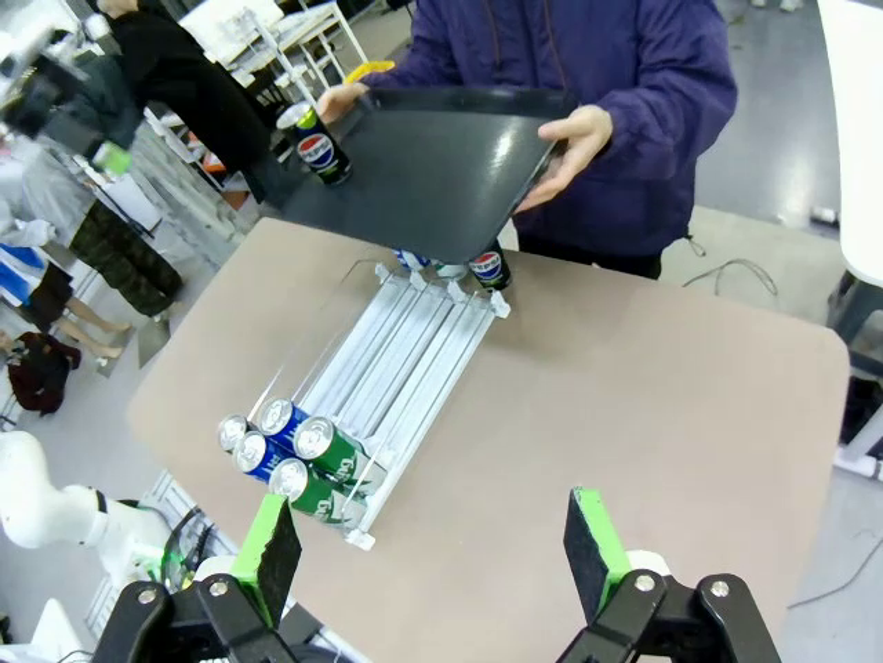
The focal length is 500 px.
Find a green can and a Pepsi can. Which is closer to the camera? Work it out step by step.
Green can: at (313, 496), depth ≈ 51.6 cm
Pepsi can: at (498, 275), depth ≈ 69.4 cm
Comparison: 51.6 < 69.4
Answer: green can
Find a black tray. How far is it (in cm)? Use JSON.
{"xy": [446, 159], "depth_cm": 57.6}
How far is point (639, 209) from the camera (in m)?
0.693
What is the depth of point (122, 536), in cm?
77.5
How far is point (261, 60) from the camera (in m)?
2.416
